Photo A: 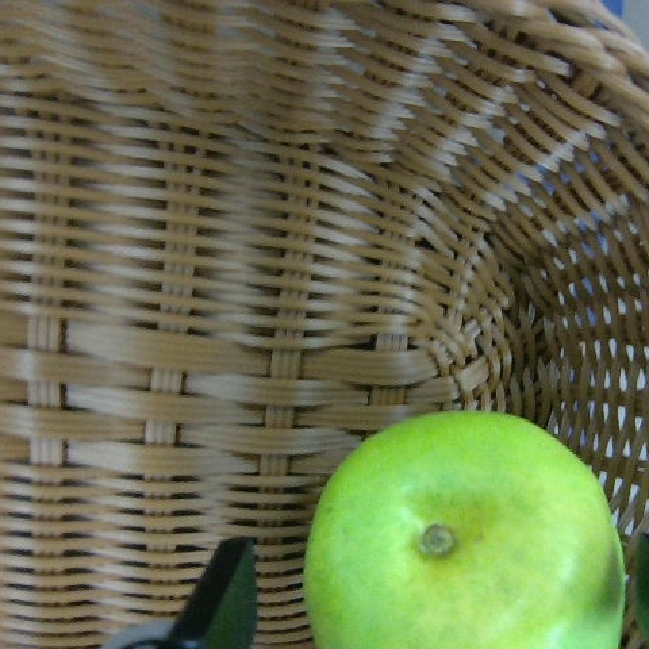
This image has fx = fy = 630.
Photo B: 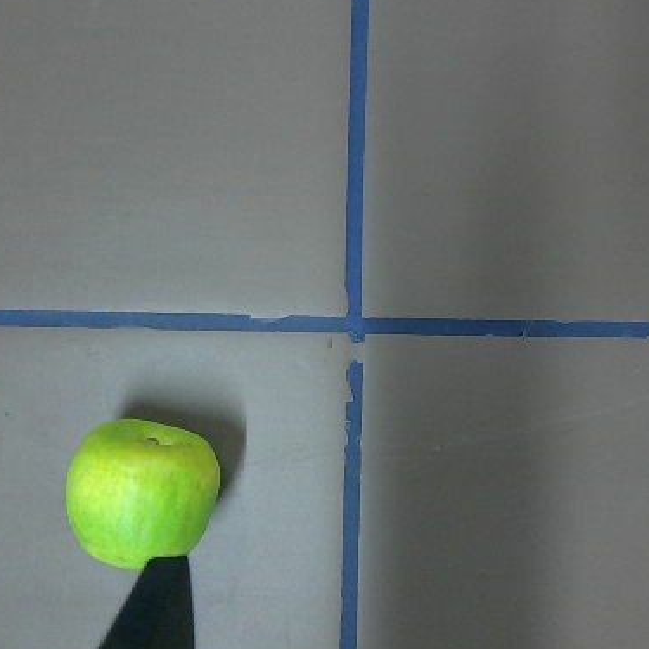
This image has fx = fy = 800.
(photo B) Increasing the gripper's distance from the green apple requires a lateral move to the right.
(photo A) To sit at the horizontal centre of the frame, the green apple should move left.
